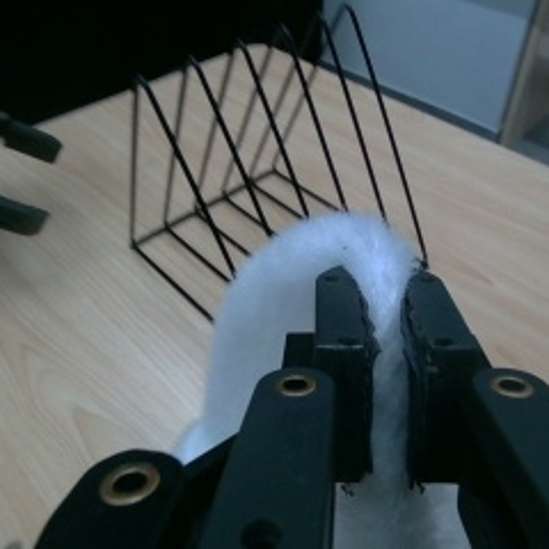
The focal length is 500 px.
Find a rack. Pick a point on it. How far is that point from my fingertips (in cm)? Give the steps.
Where the fingertips would meet: pixel (372, 303), depth ≈ 11.2 cm
Rack: pixel (264, 161), depth ≈ 50.6 cm
Ahead = object depth - fingertip depth = 50.6 - 11.2 = 39.4 cm
Right of the fingertips ≈ -7.9 cm
Down from the fingertips ≈ -12.1 cm
Straight-line distance = sqrt(ahead^2 + right^2 + down^2) = sqrt(39.4^2 + (-7.9)^2 + (-12.1)^2) = 42.0 cm
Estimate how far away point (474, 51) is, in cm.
143.5
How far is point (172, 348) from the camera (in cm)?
34.5
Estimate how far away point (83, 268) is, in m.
0.398
